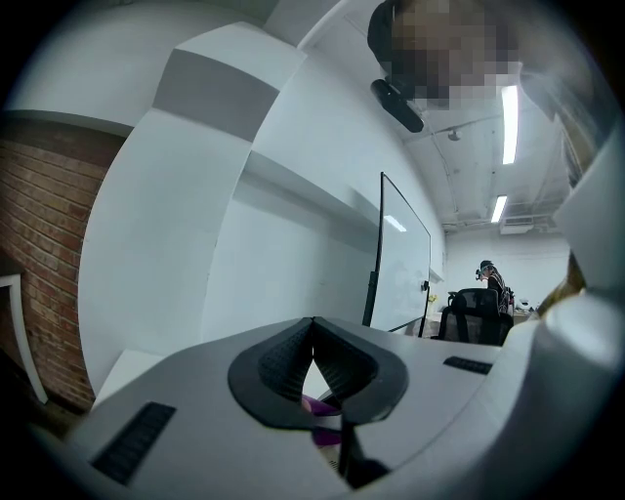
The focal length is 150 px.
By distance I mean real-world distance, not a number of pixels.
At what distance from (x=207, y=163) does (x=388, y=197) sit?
0.852 m

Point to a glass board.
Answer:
[401,264]

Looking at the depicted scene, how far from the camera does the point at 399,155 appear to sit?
1468 mm

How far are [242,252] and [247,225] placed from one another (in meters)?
0.119

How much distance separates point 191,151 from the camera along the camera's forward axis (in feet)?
1.058

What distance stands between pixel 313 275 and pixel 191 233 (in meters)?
0.604

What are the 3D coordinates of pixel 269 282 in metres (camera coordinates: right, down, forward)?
(-0.193, 0.161, 0.650)

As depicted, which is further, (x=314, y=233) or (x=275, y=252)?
(x=314, y=233)

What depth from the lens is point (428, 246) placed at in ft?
4.293

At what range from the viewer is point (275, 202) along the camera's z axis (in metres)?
0.679

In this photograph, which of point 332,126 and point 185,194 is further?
point 332,126

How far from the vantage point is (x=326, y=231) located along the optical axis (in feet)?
2.816

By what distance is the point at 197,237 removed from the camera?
0.344 m

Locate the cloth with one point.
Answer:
(317, 402)

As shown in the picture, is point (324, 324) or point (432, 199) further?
point (432, 199)

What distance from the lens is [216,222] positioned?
14.75 inches

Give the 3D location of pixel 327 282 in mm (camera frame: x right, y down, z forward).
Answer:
(96, 209, 854)

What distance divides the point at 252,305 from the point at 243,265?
182 mm

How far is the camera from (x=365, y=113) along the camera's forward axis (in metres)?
1.069
